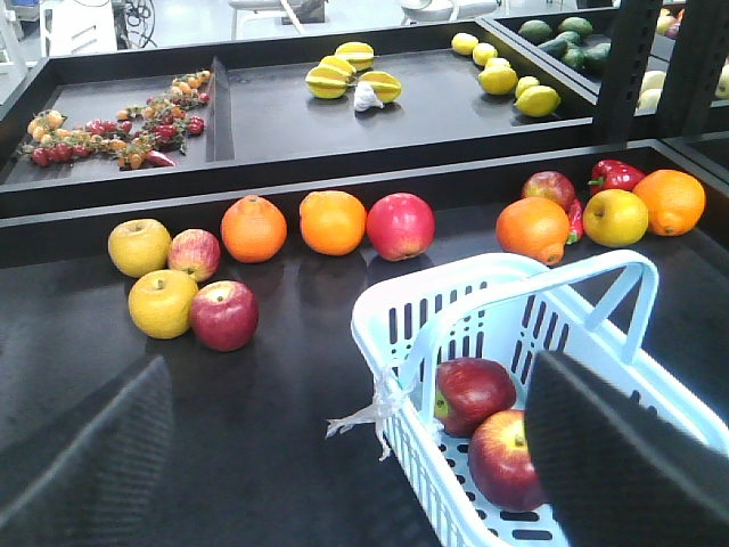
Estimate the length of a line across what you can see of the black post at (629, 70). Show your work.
Real size ≈ 5.2 cm
Edges: (608, 66), (643, 74)
Size in pixels = √((643 − 608)² + (74 − 66)²) = 36 px
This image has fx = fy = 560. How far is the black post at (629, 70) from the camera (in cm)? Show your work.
Depth = focal length × real size ÷ size in pixels = 560 × 5.2 ÷ 36 = 80.9 cm
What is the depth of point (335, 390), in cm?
61.1
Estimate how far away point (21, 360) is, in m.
0.66
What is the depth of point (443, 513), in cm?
40.2
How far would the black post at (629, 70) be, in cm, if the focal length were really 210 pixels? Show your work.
Depth = focal length × real size ÷ size in pixels = 210 × 5.2 ÷ 36 = 30.3 cm
